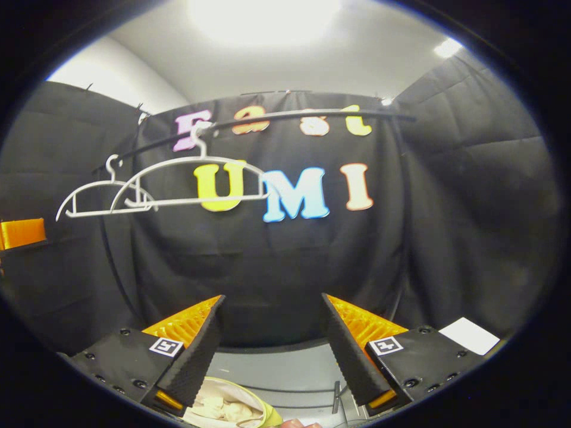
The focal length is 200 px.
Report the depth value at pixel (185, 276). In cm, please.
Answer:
about 97.7 centimetres
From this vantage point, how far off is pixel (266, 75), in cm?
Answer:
about 188.4 centimetres
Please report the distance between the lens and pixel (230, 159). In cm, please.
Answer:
about 104.5 centimetres
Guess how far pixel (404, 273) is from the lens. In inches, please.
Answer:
about 38.3 inches
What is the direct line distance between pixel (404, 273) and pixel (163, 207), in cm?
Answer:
about 156.5 centimetres
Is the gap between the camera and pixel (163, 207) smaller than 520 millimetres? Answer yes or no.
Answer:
no
